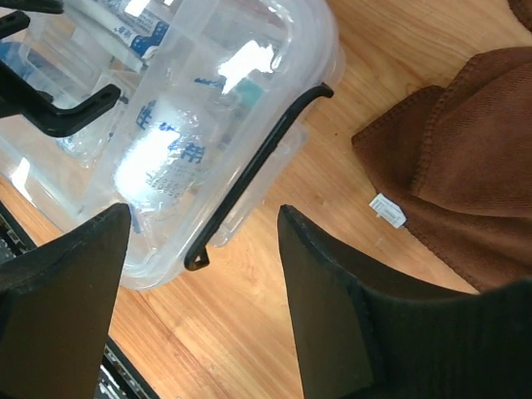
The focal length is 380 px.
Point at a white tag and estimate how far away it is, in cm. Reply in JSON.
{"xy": [387, 209], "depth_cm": 25.6}
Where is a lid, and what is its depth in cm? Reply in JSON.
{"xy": [212, 37], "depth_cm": 16.4}
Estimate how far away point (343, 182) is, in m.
0.273
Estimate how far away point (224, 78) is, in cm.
16.5
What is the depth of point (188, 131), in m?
0.167
